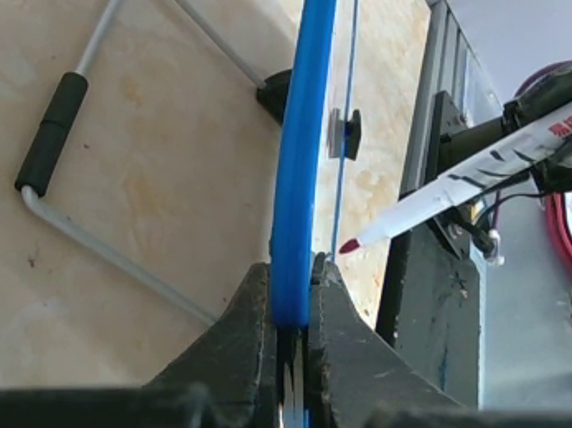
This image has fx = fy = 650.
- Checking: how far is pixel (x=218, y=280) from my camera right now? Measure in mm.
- 289 mm.
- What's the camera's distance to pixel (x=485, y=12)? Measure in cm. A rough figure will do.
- 81 cm.
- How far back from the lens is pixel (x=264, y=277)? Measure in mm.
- 132 mm.
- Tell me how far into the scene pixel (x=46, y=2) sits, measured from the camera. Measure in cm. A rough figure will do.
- 25 cm.
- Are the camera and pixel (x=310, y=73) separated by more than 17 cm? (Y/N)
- N.
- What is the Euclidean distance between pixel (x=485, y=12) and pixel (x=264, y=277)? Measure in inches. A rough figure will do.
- 30 in.
